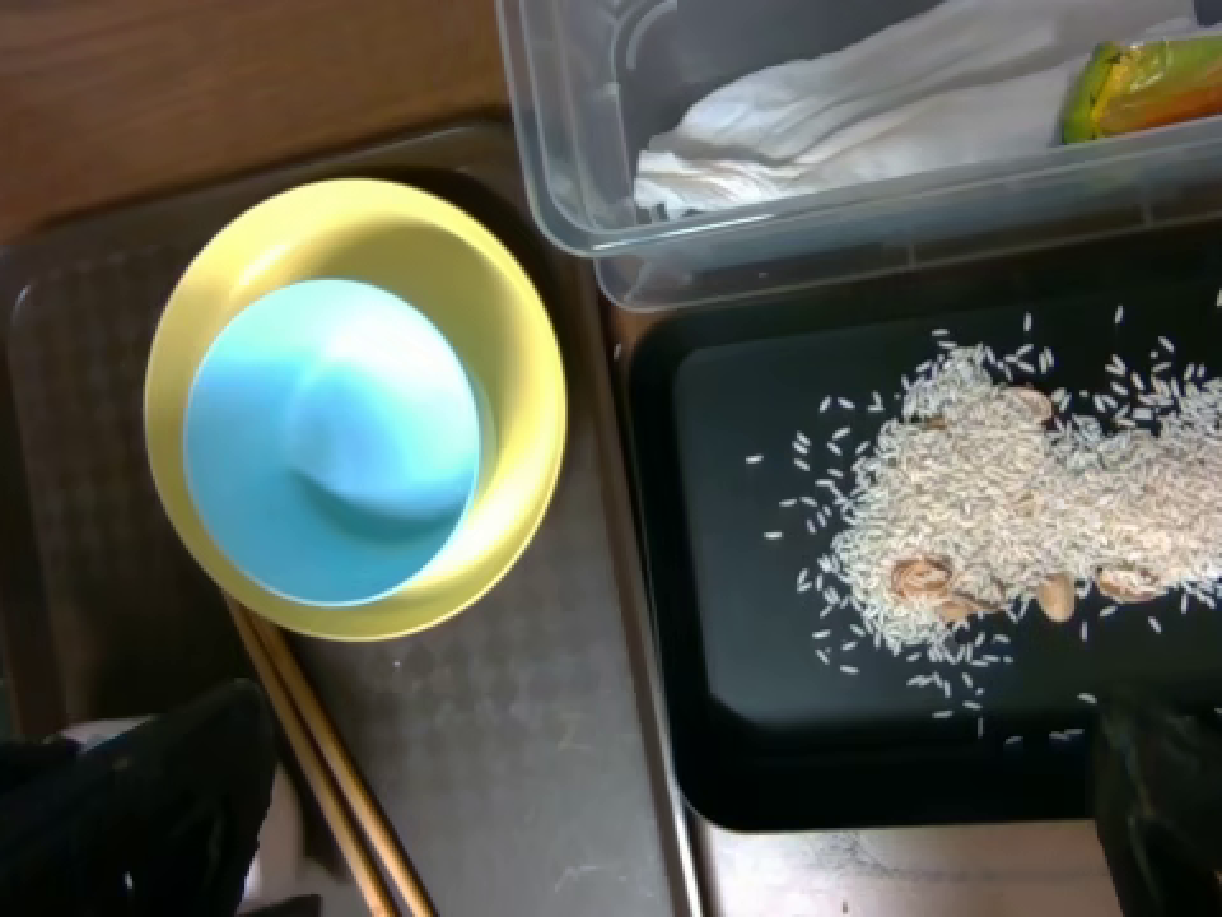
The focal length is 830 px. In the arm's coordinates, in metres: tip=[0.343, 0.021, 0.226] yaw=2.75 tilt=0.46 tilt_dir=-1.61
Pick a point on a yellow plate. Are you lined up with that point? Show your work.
Yellow plate: at (352, 227)
Where the gripper would land: (770, 545)
Offset right in the picture ≈ -0.173 m
Offset up in the picture ≈ 0.128 m
Picture right, in the arm's axes = (cos(yaw), sin(yaw)) = (cos(2.75), sin(2.75)) = (-0.924, 0.382)
Picture up, in the arm's axes = (-sin(yaw), cos(yaw)) = (-0.382, -0.924)
Move = offset right × picture right + offset up × picture up = -0.173 × (-0.924, 0.382) + 0.128 × (-0.382, -0.924) = (0.111, -0.184) m
Goal = tip + move = (0.343, 0.021) + (0.111, -0.184) = (0.454, -0.163) m
Length of the move = √(0.111² + (-0.184)²) = 0.215 m
Lined up (within 0.02 m)? 0.215 ≥ 0.02, so no
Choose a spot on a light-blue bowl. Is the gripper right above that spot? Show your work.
Light-blue bowl: at (334, 408)
Where the gripper would land: (770, 545)
Offset right in the picture ≈ -0.184 m
Offset up in the picture ≈ 0.053 m
Picture right, in the arm's axes = (cos(yaw), sin(yaw)) = (cos(2.75), sin(2.75)) = (-0.924, 0.382)
Picture up, in the arm's axes = (-sin(yaw), cos(yaw)) = (-0.382, -0.924)
Move = offset right × picture right + offset up × picture up = -0.184 × (-0.924, 0.382) + 0.053 × (-0.382, -0.924) = (0.150, -0.119) m
Goal = tip + move = (0.343, 0.021) + (0.150, -0.119) = (0.493, -0.098) m
Length of the move = √(0.150² + (-0.119)²) = 0.191 m
Lined up (within 0.02 m)? 0.191 ≥ 0.02, so no
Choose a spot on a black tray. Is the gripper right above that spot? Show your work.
Black tray: at (810, 747)
Where the gripper would land: (770, 545)
Offset right in the picture ≈ 0.016 m
Offset up in the picture ≈ -0.081 m
Picture right, in the arm's axes = (cos(yaw), sin(yaw)) = (cos(2.75), sin(2.75)) = (-0.924, 0.382)
Picture up, in the arm's axes = (-sin(yaw), cos(yaw)) = (-0.382, -0.924)
Move = offset right × picture right + offset up × picture up = 0.016 × (-0.924, 0.382) + (-0.081) × (-0.382, -0.924) = (0.016, 0.081) m
Goal = tip + move = (0.343, 0.021) + (0.016, 0.081) = (0.359, 0.102) m
Length of the move = √(0.016² + 0.081²) = 0.083 m
Lined up (within 0.02 m)? 0.083 ≥ 0.02, so no
